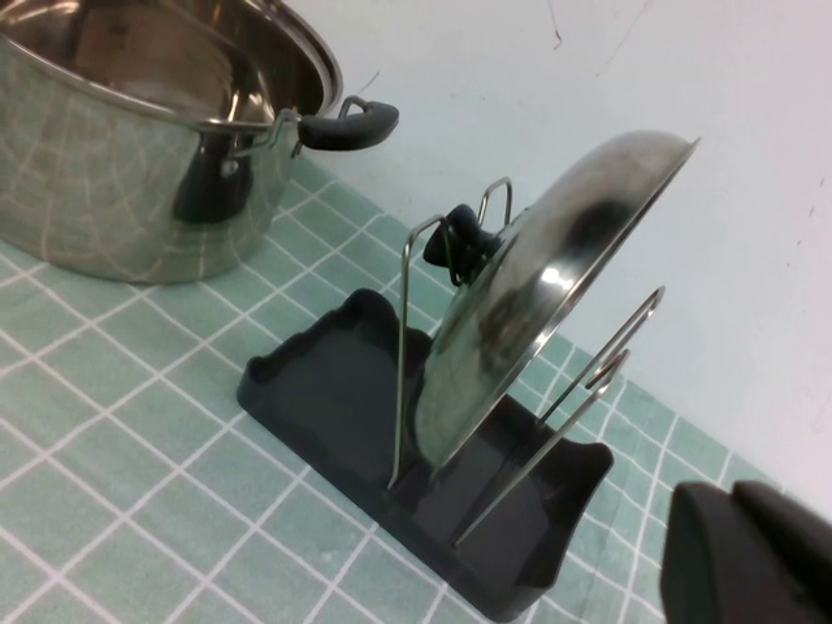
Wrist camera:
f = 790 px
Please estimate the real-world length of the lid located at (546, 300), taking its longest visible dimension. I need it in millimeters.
Probably 172 mm.
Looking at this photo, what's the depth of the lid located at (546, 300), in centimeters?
Its depth is about 31.0 cm.
